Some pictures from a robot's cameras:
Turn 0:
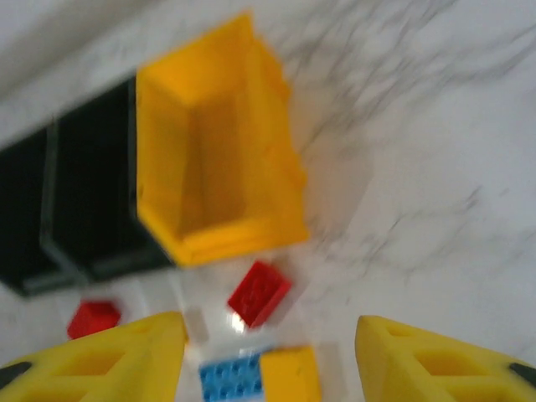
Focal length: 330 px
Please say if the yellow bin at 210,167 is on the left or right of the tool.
Looks like left.

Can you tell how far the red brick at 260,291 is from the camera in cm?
It's roughly 26.3 centimeters from the lens.

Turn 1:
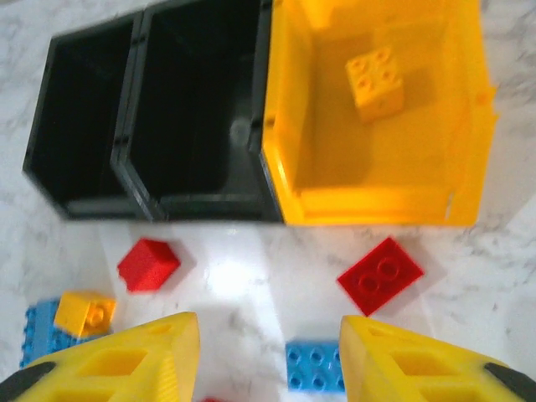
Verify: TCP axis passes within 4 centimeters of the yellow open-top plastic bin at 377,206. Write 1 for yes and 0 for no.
0

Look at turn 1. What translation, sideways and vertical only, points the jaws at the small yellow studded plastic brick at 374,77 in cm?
7.1 centimeters to the right and 5.7 centimeters up in the gripper's frame.

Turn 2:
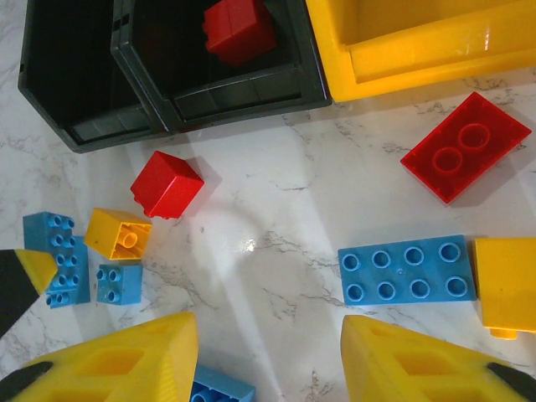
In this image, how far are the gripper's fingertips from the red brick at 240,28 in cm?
19.8 centimeters from the fingertips.

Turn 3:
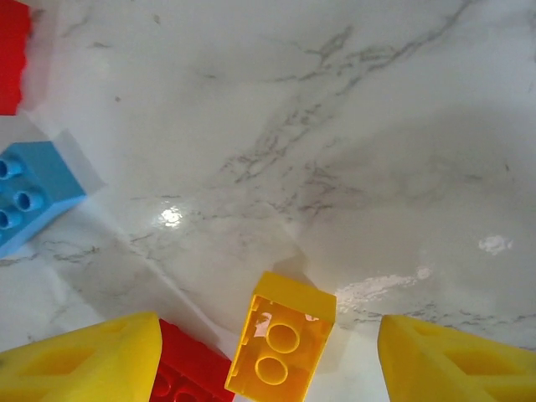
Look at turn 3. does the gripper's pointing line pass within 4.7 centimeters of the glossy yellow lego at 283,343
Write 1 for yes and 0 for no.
1

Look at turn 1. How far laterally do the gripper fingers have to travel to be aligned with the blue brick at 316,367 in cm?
3.1 centimeters to the right, roughly.

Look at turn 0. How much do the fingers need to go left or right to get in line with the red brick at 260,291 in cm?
0.8 centimeters to the left, more or less.

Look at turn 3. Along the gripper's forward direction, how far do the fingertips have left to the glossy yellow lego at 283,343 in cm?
2.3 centimeters from the fingertips.

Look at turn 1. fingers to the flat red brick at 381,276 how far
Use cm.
It measures 14.2 centimeters.

